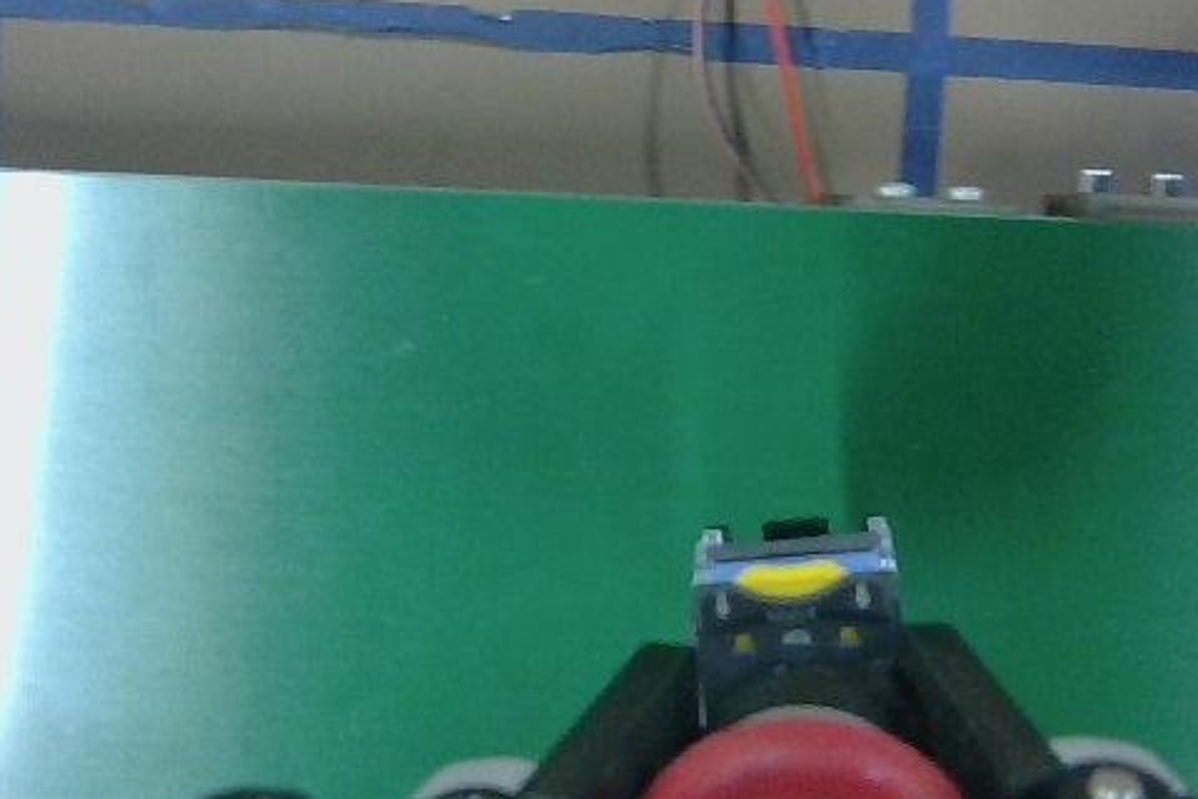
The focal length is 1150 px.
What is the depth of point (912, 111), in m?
0.295
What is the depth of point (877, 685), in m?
0.139
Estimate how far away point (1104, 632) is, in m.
0.235
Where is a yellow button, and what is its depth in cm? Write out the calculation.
Location: (779, 583)
Edges: (740, 585), (847, 576)
Span in the image = √((847 − 740)² + (585 − 576)²) = 107 px
Physical span ≈ 1.4 cm
Distance from the camera = focal length × physical span ÷ span in the image = 1150 × 1.4 ÷ 107 = 15.0 cm
